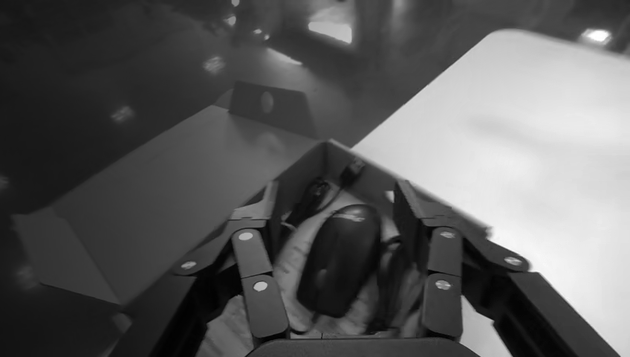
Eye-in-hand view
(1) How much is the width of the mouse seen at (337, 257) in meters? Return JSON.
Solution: {"value_m": 0.056}
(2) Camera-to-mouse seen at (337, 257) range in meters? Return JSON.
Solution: {"value_m": 0.265}
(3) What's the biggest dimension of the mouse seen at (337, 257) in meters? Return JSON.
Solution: {"value_m": 0.101}
